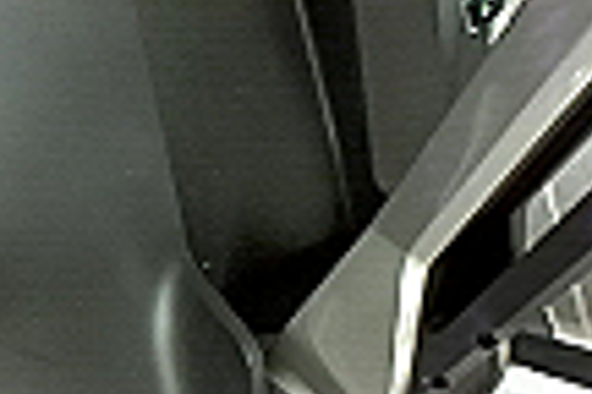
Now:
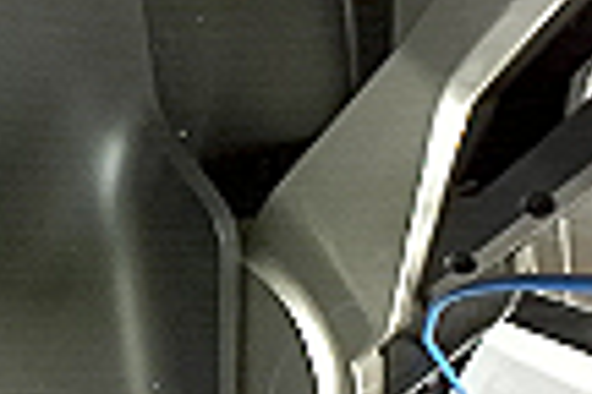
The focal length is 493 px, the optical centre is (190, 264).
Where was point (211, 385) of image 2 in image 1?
out of view
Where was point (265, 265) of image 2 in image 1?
[286, 379]
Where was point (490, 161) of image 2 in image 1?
[451, 298]
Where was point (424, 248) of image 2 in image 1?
[409, 368]
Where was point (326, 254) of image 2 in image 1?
[333, 371]
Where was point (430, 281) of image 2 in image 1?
[417, 392]
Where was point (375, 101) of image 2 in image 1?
[358, 260]
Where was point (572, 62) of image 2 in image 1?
[511, 204]
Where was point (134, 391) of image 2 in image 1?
out of view
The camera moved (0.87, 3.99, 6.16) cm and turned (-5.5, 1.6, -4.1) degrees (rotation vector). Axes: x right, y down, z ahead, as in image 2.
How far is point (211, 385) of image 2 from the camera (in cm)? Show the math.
Match in image 1: out of view, so can't triangulate
Estimated depth ≈ 24.3 cm
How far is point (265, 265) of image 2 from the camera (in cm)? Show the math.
Match in image 1: (286, 379)
Lens distortion: small
Without the rotation = (286, 379) rotated by (5.5, -1.6, 4.1) degrees = (264, 336)
Disparity in y = 336 - 265 = 71 px
Pixels from centre = 336 - 264 = 72 px
Depth = (focal length × move down - pixels from centre × move ahead) / disparity = (493 × 3.99 - 72 × 6.16) / 71 = (1967.07 - 443.52) / 71 = 1523.55 / 71 = 21.5 cm
